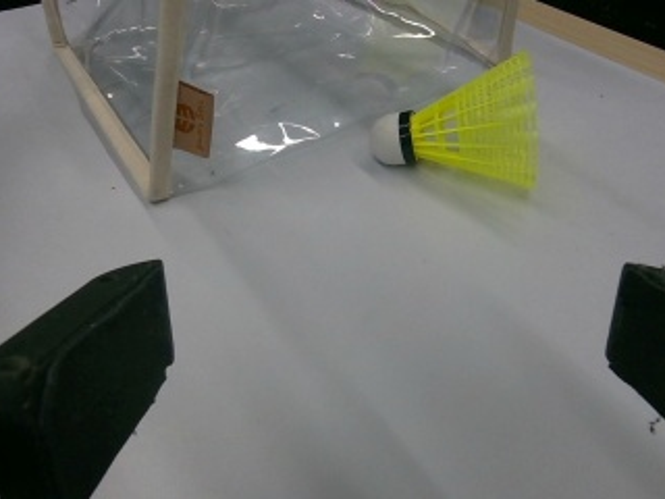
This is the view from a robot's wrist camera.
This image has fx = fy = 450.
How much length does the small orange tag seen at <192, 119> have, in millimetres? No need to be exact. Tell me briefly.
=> Roughly 31 millimetres.
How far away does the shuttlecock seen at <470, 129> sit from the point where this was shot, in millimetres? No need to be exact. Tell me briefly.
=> About 209 millimetres from the camera.
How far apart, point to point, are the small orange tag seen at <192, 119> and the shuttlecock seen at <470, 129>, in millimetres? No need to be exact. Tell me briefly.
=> Best guess: 128 millimetres.
